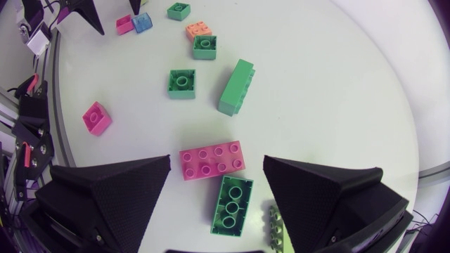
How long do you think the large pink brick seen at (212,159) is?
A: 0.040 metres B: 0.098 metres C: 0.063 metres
C
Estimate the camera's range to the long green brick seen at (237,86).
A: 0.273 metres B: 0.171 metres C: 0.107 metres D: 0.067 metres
B
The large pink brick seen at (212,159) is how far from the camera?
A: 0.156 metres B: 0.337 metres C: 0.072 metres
A
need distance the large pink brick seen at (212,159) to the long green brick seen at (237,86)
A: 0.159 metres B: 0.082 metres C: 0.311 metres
B
